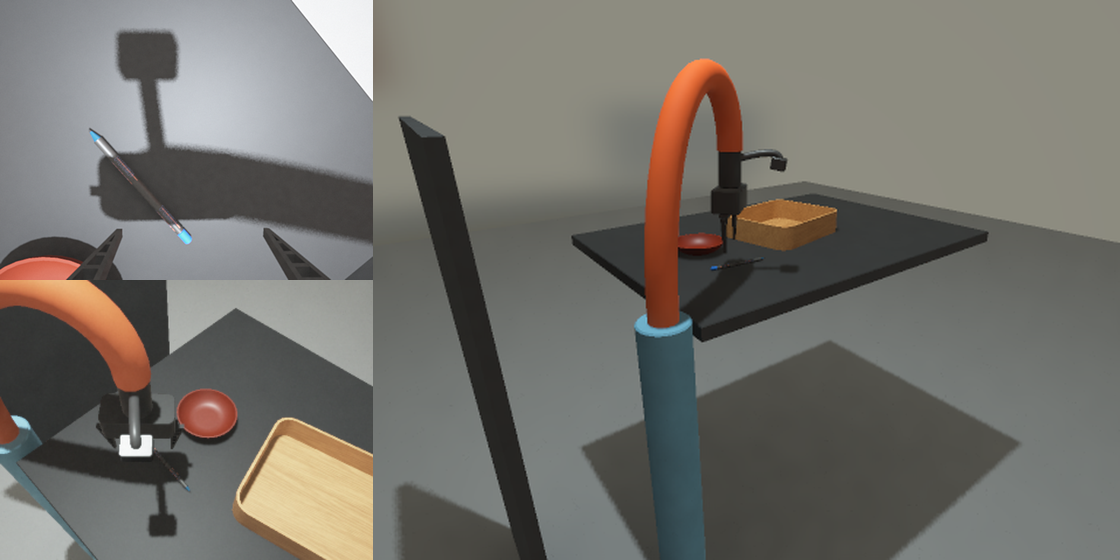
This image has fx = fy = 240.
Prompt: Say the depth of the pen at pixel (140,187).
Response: 8.4 inches

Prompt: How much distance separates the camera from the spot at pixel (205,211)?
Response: 9.0 inches

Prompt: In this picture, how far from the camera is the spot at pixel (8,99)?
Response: 7.9 inches

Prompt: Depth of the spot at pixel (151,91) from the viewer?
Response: 8.1 inches

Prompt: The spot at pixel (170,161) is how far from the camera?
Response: 8.6 inches

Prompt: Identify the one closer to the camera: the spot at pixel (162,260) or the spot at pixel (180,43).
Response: the spot at pixel (180,43)

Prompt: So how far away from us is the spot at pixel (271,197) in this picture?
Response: 9.0 inches

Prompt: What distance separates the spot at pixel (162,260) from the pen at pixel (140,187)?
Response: 3.2 inches

